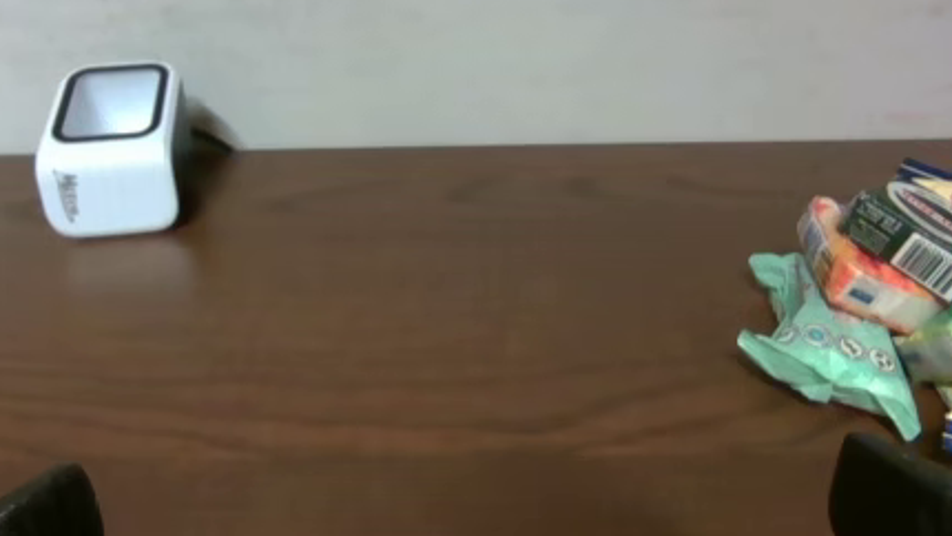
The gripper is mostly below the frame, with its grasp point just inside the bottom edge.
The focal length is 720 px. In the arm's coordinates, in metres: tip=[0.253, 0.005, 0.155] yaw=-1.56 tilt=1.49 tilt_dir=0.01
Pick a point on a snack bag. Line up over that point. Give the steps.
Snack bag: pixel (824, 355)
Going straight down, the gripper lands: below the image
Gap right in the image ≈ 0.172 m
Gap up in the image ≈ 0.203 m
Image right, in the arm's axes = (cos(yaw), sin(yaw)) = (cos(-1.56), sin(-1.56)) = (0.011, -1.000)
Image up, in the arm's axes = (-sin(yaw), cos(yaw)) = (1.000, 0.011)
Move = gap right · image right + gap up · image up = 0.172 · (0.011, -1.000) + 0.203 · (1.000, 0.011) = (0.205, -0.170) m
New position = tip + move = (0.253, 0.005) + (0.205, -0.170) = (0.458, -0.165) m
Length of the move = √(0.205² + (-0.170)²) = 0.266 m
Lined up to begin with (within 0.02 m)? 0.266 ≥ 0.02, so no
